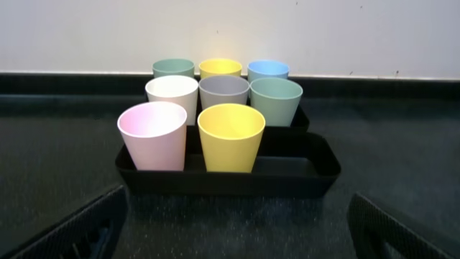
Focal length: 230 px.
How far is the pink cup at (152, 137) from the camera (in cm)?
27.7
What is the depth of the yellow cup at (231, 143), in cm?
27.7
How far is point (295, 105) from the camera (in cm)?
32.6
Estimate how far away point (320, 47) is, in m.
0.46
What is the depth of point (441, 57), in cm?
48.3
